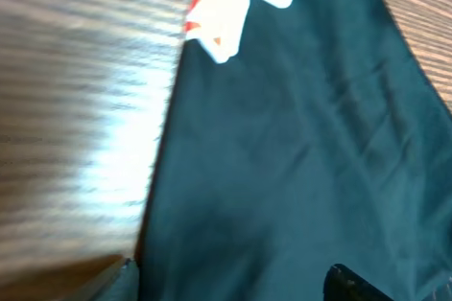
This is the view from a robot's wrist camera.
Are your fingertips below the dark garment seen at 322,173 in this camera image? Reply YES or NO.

YES.

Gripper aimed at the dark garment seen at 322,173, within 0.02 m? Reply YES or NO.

NO.

